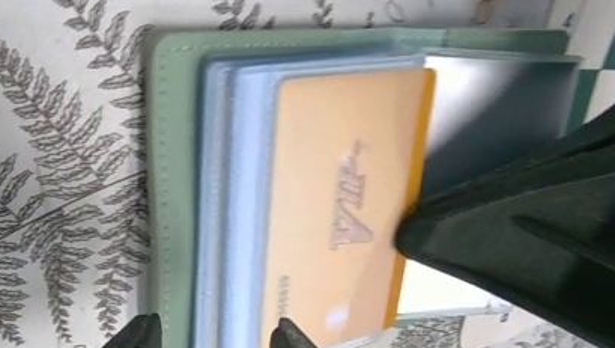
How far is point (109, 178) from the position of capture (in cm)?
14.9

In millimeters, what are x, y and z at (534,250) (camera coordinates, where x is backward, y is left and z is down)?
(-208, -69, 24)

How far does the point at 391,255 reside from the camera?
0.209 m

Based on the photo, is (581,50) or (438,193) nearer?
(438,193)

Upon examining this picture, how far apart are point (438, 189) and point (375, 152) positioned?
0.034 meters

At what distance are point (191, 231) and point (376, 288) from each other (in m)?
0.072

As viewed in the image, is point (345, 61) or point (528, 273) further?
point (528, 273)

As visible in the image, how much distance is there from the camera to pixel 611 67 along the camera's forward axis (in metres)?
0.314

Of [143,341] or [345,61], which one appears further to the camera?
[345,61]

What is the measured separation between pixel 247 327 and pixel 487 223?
80mm

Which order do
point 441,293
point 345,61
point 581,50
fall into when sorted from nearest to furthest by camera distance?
point 345,61, point 441,293, point 581,50

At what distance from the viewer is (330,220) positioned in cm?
18.6

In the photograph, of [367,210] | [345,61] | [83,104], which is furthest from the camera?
[367,210]

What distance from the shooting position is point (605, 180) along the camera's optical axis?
0.200 meters

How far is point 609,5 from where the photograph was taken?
291 millimetres

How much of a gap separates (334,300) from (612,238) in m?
0.086

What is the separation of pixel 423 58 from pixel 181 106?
7.4 cm

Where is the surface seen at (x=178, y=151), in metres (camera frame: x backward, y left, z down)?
(-0.156, 0.032, -0.005)

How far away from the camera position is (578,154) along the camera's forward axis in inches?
8.05

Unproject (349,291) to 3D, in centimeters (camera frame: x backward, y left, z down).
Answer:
(-20.1, -1.2, 3.7)

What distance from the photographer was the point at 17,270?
0.138 m

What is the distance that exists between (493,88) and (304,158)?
2.84 inches

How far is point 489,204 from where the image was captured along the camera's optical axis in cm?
20.1
